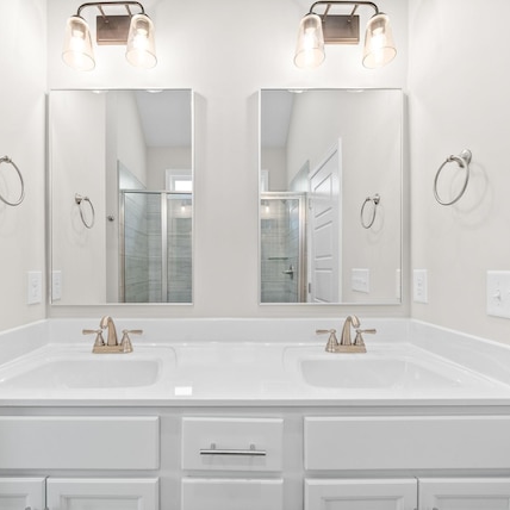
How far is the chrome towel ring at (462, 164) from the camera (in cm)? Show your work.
Endpoints: (454, 154), (447, 206)
Physical size ≈ 15.9 cm
Apparent size = √((454 − 447)² + (206 − 154)²) = 52 px
Focal length ≈ 370 px
Depth = focal length × physical size ÷ apparent size = 370 × 15.9 ÷ 52 = 113.1 cm
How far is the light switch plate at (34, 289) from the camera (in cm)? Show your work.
Endpoints: (35, 270), (34, 304)
Physical size ≈ 12.2 cm
Apparent size = √((35 − 34)² + (304 − 270)²) = 34 px
Depth = focal length × physical size ÷ apparent size = 370 × 12.2 ÷ 34 = 132.8 cm
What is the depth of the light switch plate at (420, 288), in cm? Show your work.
Endpoints: (419, 269), (420, 303)
Physical size ≈ 12.6 cm
Apparent size = √((420 − 419)² + (303 − 269)²) = 34 px
Depth = focal length × physical size ÷ apparent size = 370 × 12.6 ÷ 34 = 137.1 cm
